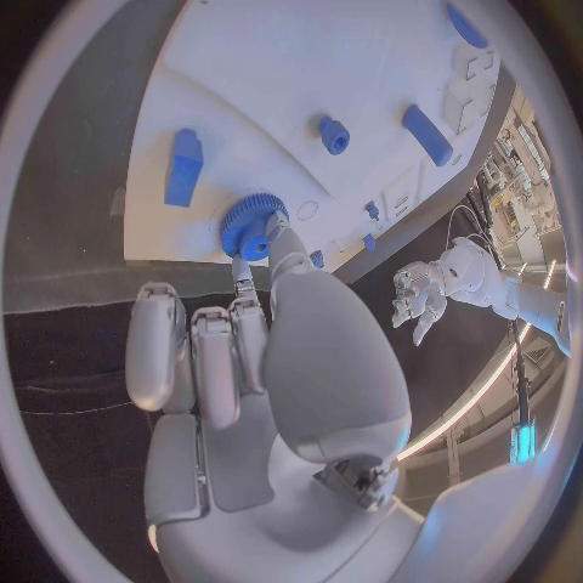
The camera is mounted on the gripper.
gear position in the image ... [252, 225]
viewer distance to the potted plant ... not in this picture
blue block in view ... 1
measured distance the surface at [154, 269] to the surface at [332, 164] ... 17 cm
